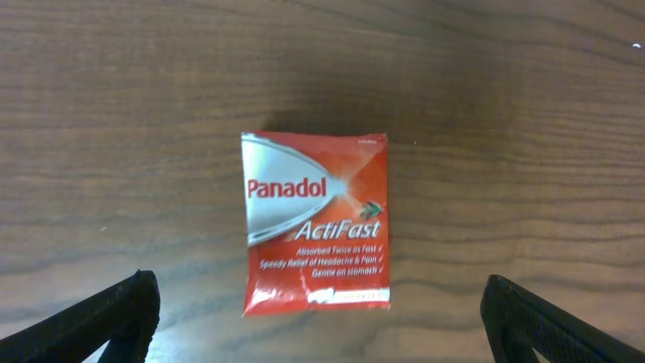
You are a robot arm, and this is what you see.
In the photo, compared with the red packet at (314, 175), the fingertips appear lower.
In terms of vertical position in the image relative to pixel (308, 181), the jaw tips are further down.
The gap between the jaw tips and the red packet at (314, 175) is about 7.0 cm.
